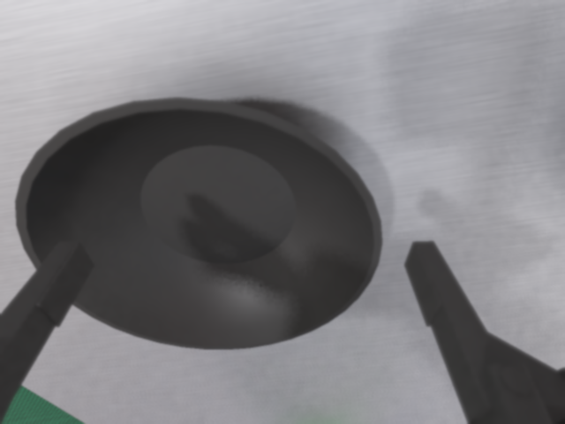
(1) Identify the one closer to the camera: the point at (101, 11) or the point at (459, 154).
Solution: the point at (101, 11)
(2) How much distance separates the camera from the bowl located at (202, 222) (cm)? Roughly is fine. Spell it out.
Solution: fifteen centimetres
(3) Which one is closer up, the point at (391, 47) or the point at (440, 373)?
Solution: the point at (391, 47)
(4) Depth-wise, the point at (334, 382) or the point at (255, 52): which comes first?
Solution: the point at (255, 52)
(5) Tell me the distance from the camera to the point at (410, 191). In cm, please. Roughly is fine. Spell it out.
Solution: fifteen centimetres
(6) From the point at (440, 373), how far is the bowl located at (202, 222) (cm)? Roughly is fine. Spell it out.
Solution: twenty-five centimetres
